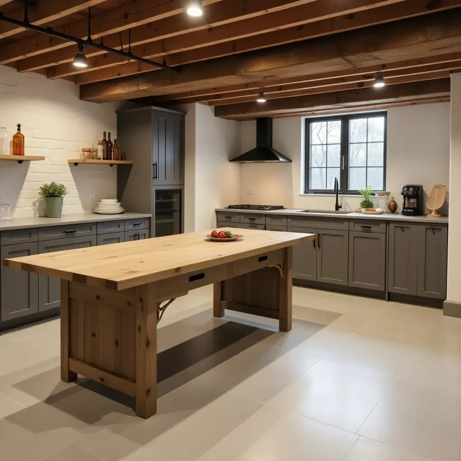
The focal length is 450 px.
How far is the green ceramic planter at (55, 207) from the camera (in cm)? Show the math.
Opposite edges: (54, 197), (54, 217)
Physical span ≈ 21.5 cm
Span in the image = 217 − 197 = 20 px
Distance from the camera = focal length × physical span / span in the image = 450 × 21.5 / 20 = 483.8 cm
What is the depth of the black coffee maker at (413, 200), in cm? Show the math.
Opposite edges: (412, 184), (412, 215)
Physical span ≈ 35.2 cm
Span in the image = 215 − 184 = 31 px
Distance from the camera = focal length × physical span / span in the image = 450 × 35.2 / 31 = 511.0 cm
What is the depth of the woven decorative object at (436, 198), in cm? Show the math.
Opposite edges: (440, 184), (431, 217)
Physical span ≈ 38.0 cm
Span in the image = √((440 − 431)² + (217 − 184)²) = 34 px
Distance from the camera = focal length × physical span / span in the image = 450 × 38.0 / 34 = 502.9 cm
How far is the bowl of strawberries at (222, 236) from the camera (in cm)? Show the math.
Opposite edges: (206, 236), (242, 236)
Physical span ≈ 27.9 cm
Span in the image = 242 − 206 = 36 px
Distance from the camera = focal length × physical span / span in the image = 450 × 27.9 / 36 = 348.8 cm
